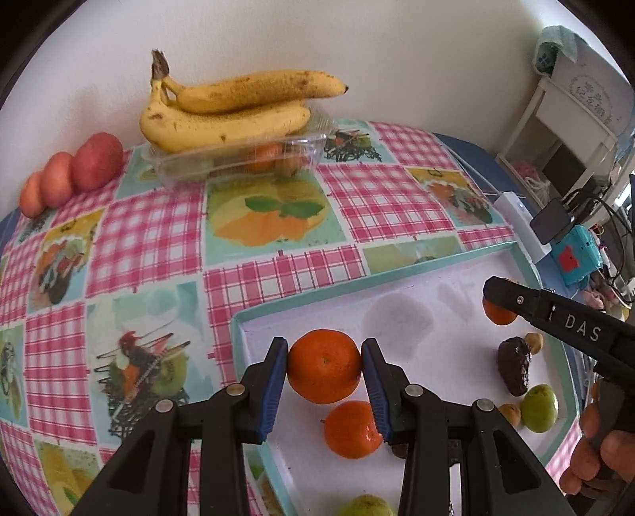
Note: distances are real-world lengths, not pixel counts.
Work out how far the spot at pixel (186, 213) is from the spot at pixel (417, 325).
223 millimeters.
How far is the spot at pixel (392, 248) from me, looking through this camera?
206 millimeters.
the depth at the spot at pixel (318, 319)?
167 millimeters.
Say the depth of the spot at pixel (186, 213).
195 millimeters.
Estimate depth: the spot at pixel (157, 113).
141 millimeters.
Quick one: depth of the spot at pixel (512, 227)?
264 millimeters.
